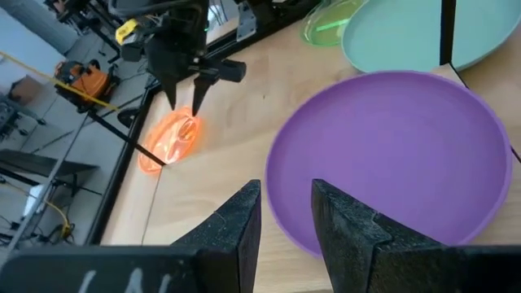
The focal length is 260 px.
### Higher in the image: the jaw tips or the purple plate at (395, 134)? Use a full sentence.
The purple plate at (395, 134) is higher in the image.

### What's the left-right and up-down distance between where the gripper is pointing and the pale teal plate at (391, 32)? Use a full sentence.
Aiming the tool tip at the pale teal plate at (391, 32) without moving forward requires 0.175 metres to the right and 0.085 metres up.

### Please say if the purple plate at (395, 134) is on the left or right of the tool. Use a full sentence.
The purple plate at (395, 134) lies to the gripper's right.

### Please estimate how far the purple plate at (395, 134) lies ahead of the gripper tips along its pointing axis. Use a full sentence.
To be level with the purple plate at (395, 134), the gripper must still advance 0.146 metres.

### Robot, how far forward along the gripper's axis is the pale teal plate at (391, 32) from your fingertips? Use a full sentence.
The approach-axis offset between the TCP and the pale teal plate at (391, 32) is 0.316 metres.

